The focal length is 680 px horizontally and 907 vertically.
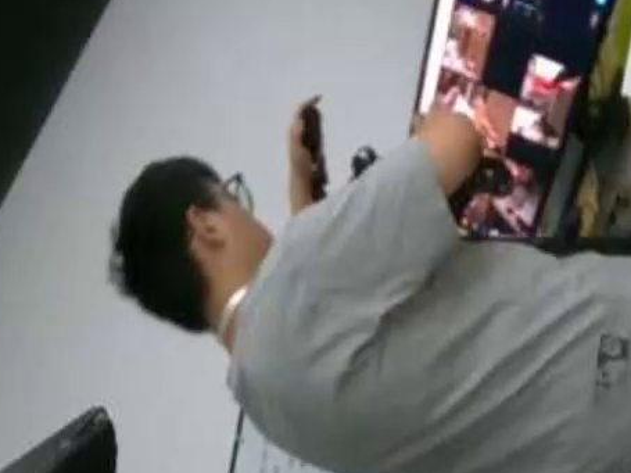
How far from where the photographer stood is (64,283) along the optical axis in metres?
3.137

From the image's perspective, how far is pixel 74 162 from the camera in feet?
11.545

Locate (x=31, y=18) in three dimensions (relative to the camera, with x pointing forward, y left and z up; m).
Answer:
(3.991, 1.599, 0.911)

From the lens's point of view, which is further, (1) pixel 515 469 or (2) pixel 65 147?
(2) pixel 65 147

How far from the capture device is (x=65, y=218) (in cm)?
333.4

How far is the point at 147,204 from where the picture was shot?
108.5 centimetres

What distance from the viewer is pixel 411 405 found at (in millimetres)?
987

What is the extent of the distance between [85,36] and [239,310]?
10.909 ft

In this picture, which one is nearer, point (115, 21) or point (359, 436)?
point (359, 436)

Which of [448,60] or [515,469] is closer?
[515,469]

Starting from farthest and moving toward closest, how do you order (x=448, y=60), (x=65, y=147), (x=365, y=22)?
(x=365, y=22), (x=65, y=147), (x=448, y=60)

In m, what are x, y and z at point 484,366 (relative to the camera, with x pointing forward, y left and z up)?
(0.995, -0.256, -0.147)

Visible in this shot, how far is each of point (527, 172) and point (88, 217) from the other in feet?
7.899

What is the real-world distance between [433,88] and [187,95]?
252.1cm

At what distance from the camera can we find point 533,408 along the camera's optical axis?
991mm

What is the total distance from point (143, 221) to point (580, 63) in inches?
35.64

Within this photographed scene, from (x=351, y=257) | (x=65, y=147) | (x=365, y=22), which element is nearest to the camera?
(x=351, y=257)

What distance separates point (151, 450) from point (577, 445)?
6.917 feet

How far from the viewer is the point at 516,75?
145.7cm

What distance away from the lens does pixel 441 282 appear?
1.026m

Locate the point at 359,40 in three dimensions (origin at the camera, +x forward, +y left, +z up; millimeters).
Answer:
(4214, -282, 874)

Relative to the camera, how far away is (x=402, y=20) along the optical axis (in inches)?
171.65

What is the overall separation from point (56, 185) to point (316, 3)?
1.835 meters
